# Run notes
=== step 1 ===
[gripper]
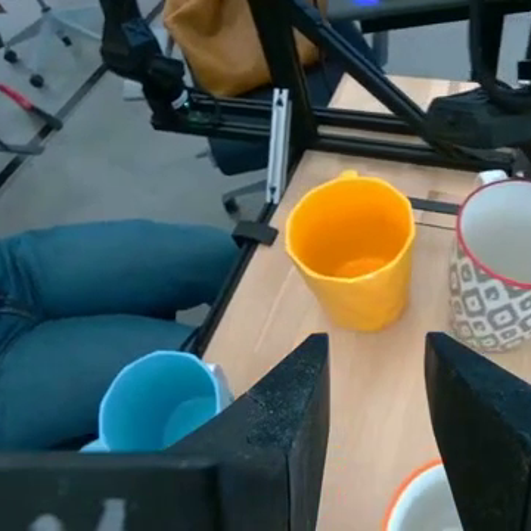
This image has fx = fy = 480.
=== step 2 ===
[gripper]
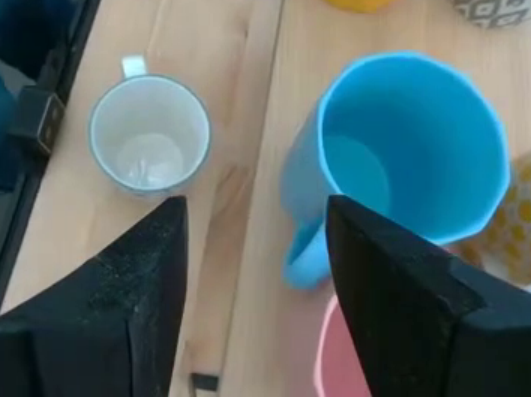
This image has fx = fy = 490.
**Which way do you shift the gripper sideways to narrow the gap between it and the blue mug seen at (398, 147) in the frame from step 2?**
right

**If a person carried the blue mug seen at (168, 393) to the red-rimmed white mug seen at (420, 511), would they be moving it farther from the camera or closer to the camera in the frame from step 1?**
closer

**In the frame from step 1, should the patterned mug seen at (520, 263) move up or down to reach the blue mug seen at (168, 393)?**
down

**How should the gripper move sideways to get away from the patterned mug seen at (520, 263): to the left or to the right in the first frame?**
left

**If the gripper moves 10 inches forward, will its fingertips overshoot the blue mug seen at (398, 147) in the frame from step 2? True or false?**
true

